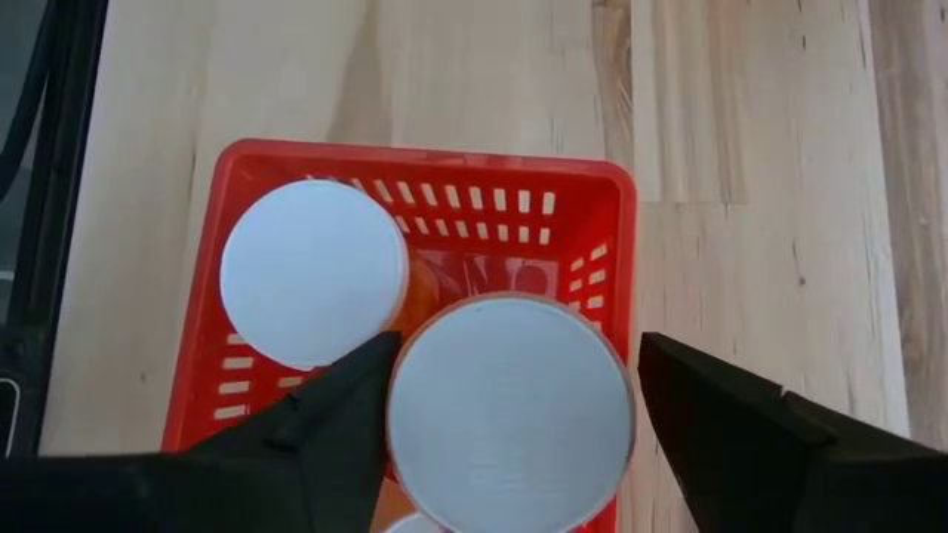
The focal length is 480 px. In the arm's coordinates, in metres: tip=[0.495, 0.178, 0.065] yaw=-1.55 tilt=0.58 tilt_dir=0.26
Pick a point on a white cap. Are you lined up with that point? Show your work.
White cap: pixel (314, 264)
Going straight down, the gripper lands at: (529, 349)
Error right in the image ≈ -0.050 m
Error up in the image ≈ 0.019 m
Image right, in the arm's axes = (cos(yaw), sin(yaw)) = (cos(-1.55), sin(-1.55)) = (0.021, -1.000)
Image up, in the arm's axes = (-sin(yaw), cos(yaw)) = (1.000, 0.021)
Move = error right × image right + error up × image up = -0.050 × (0.021, -1.000) + 0.019 × (1.000, 0.021) = (0.018, 0.050) m
Goal = tip + move = (0.495, 0.178) + (0.018, 0.050) = (0.513, 0.228) m
Length of the move = √(0.018² + 0.050²) = 0.053 m
Lined up (within 0.02 m)? 0.053 ≥ 0.02, so no
